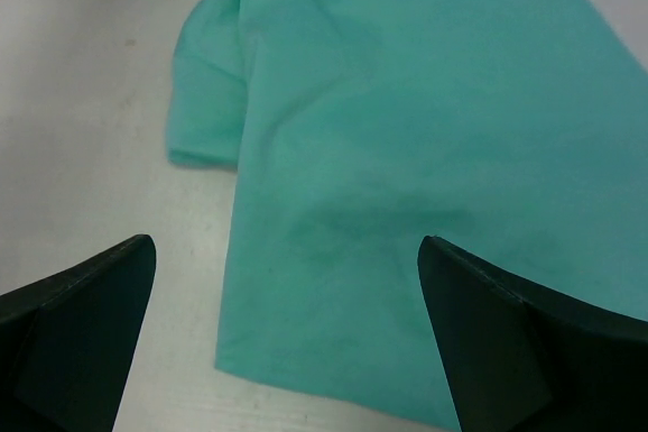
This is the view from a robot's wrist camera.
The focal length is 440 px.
**Robot self-check: advance 85 millimetres in gripper direction; still short of the teal cloth @ <403, 79>? Yes or no?**
yes

**what sideways move puts the gripper in line with the teal cloth @ <403, 79>? No need to be exact. Answer in a sentence.**
The side offset from the fingertips to the teal cloth @ <403, 79> works out to 87 millimetres right.

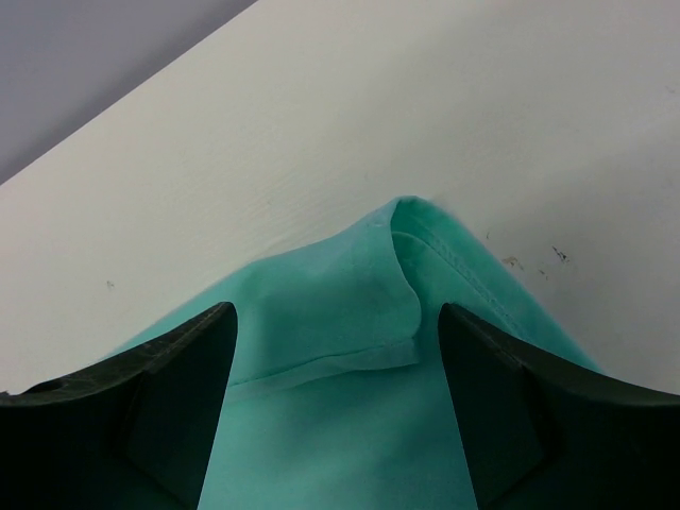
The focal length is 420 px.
**what sideways move puts the gripper in line with the teal cloth @ <338, 419>? No need to be exact. Answer in a sentence.**
The side offset from the fingertips to the teal cloth @ <338, 419> works out to 3 millimetres right.

